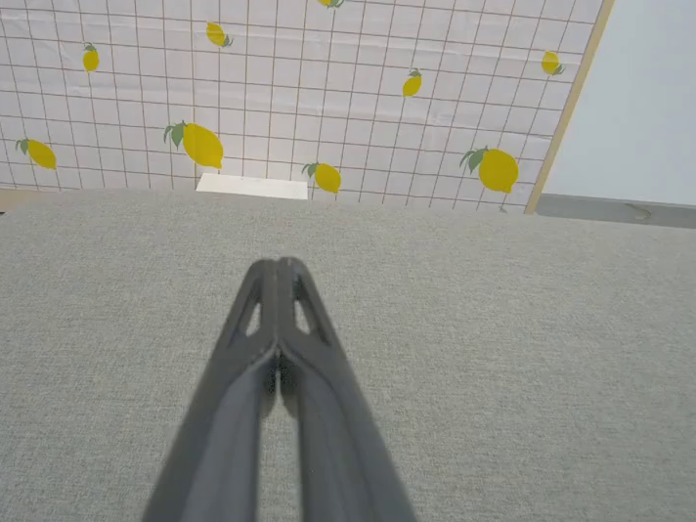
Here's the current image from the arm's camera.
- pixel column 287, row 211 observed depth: 44.8 cm.
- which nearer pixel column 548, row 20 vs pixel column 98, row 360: Pixel column 98, row 360.
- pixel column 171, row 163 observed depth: 94.1 cm.
